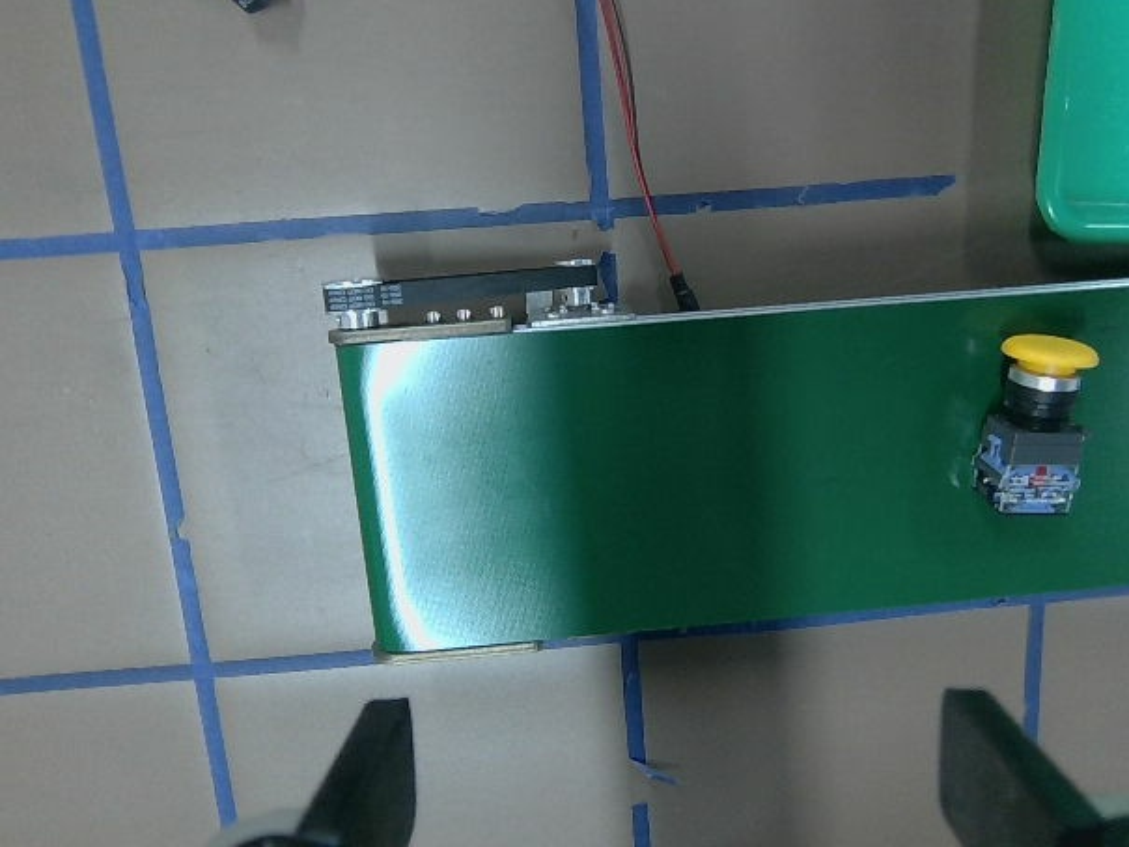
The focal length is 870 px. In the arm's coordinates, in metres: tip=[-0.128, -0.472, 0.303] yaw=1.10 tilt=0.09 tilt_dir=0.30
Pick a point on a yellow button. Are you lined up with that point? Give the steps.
Yellow button: at (1055, 357)
Spot straight below the gripper: (599, 437)
Error right in the image ≈ 0.201 m
Error up in the image ≈ 0.032 m
Image right, in the arm's axes = (cos(yaw), sin(yaw)) = (cos(1.10), sin(1.10)) = (0.454, 0.891)
Image up, in the arm's axes = (-sin(yaw), cos(yaw)) = (-0.891, 0.454)
Move = error right × image right + error up × image up = 0.201 × (0.454, 0.891) + 0.032 × (-0.891, 0.454) = (0.063, 0.194) m
Goal = tip + move = (-0.128, -0.472) + (0.063, 0.194) = (-0.065, -0.278) m
Distance to move = √(0.063² + 0.194²) = 0.204 m
Lined up (within 0.02 m)? 0.204 ≥ 0.02, so no
